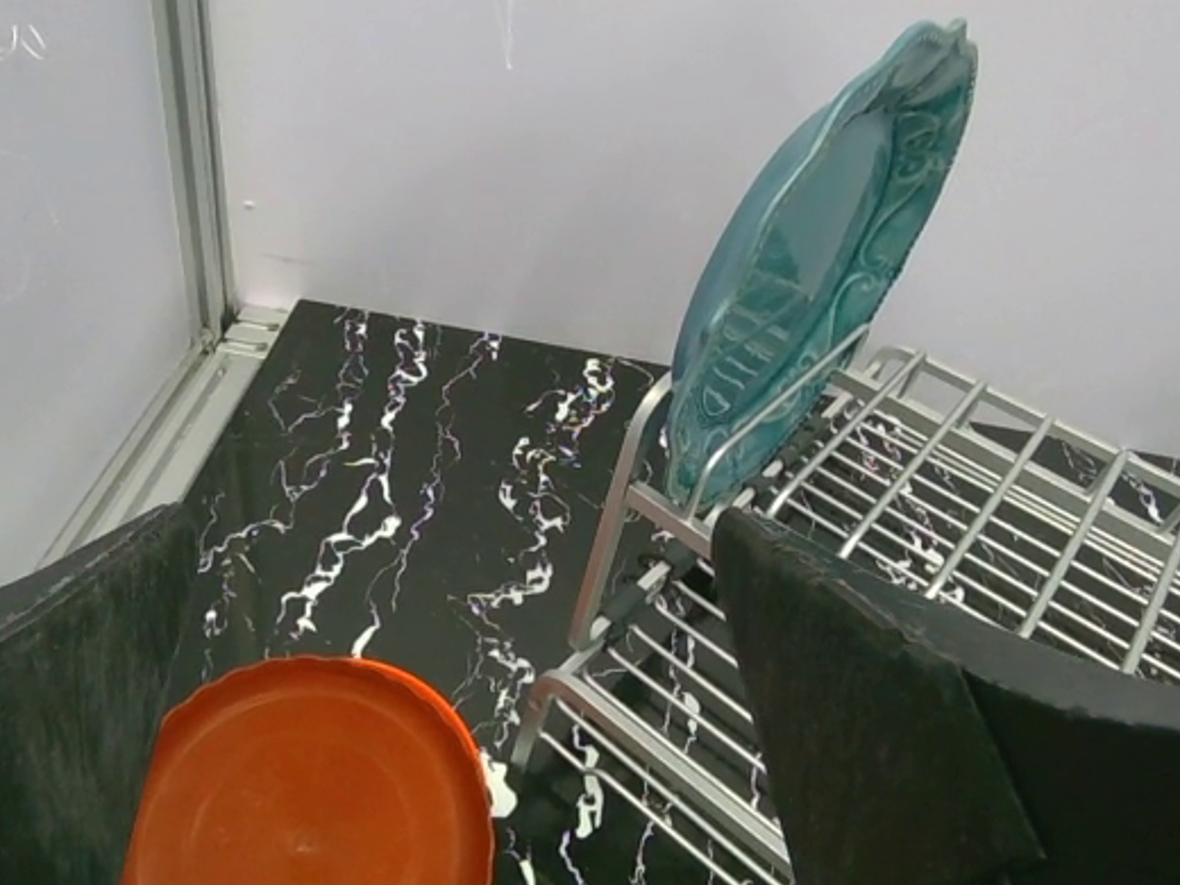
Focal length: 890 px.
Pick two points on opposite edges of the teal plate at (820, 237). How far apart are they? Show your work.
Physical span: about 18.2 cm
Edges: (667, 481), (953, 23)
Apparent span = sqrt((953 - 667)^2 + (481 - 23)^2) = 540 px
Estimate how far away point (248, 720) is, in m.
0.446
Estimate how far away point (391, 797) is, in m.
0.434
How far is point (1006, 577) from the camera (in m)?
0.618
